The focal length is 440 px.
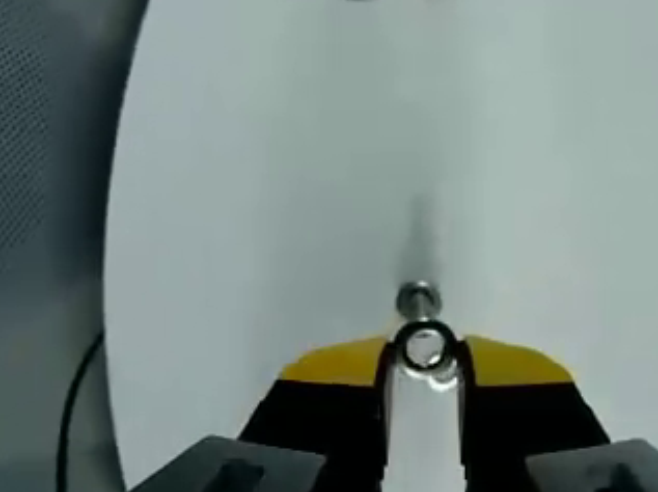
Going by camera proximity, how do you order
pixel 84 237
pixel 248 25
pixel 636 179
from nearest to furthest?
pixel 636 179 → pixel 248 25 → pixel 84 237

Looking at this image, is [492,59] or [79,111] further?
[79,111]

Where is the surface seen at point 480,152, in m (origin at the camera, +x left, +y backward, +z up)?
(-0.073, -0.199, 0.044)

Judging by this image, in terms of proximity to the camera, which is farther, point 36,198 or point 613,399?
point 36,198

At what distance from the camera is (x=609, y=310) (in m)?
0.189

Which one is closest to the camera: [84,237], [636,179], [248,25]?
[636,179]

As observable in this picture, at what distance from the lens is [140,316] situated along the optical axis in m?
0.234

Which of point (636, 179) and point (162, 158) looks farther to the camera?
point (162, 158)

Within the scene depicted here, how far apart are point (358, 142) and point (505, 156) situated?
0.239 ft

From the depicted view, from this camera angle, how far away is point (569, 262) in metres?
0.193

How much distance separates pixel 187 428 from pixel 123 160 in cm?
15.6

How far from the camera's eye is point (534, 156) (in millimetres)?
194

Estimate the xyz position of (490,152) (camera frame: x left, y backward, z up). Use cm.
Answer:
(-7.8, -19.8, 4.4)

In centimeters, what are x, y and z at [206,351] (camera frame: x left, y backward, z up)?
(6.6, -22.7, -5.9)

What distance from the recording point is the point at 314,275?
0.706 ft

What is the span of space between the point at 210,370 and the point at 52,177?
0.147 m

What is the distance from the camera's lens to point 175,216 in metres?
0.229

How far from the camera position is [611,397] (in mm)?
190

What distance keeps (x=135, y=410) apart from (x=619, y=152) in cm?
30.8

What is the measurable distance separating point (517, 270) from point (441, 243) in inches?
1.57

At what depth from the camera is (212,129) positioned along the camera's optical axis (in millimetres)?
224

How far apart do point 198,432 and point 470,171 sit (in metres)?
0.207

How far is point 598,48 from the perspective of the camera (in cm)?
18.5
